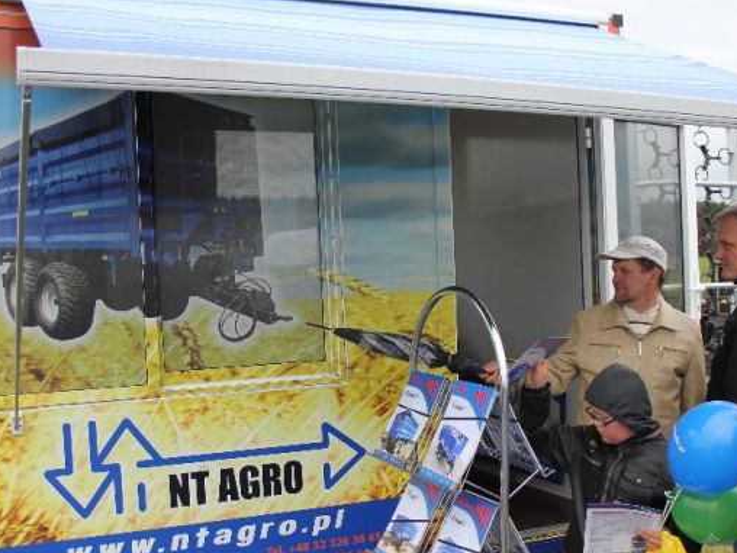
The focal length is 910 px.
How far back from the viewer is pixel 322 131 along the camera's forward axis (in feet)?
12.8

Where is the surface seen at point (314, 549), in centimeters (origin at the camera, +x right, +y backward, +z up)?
(-23, -375, -113)

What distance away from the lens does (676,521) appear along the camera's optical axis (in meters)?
2.85

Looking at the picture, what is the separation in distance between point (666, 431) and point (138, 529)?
80.5 inches

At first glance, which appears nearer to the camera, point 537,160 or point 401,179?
point 401,179

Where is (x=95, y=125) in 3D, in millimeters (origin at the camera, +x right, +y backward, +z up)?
(-1026, -3474, 565)

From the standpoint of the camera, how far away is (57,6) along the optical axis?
3.05m

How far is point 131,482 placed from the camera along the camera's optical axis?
11.3ft

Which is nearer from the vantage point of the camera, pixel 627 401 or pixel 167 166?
pixel 627 401

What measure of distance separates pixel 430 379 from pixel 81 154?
5.08ft

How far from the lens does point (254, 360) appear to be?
3.73 meters

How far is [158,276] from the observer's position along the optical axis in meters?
3.57

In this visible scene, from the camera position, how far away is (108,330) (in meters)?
3.48

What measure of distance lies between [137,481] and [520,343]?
2.68m

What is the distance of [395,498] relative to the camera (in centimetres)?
391

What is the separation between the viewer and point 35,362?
11.0 ft

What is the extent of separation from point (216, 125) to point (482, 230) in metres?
2.27

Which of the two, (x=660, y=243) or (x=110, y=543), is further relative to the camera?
(x=660, y=243)

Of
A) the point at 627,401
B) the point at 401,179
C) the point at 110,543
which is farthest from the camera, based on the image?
the point at 401,179

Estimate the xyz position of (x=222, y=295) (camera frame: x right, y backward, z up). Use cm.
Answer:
(-59, -370, -8)

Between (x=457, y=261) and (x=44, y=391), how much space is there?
2.86 m

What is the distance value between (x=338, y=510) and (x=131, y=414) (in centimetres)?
95

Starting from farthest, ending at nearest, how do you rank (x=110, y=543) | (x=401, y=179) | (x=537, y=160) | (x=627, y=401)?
(x=537, y=160) → (x=401, y=179) → (x=110, y=543) → (x=627, y=401)
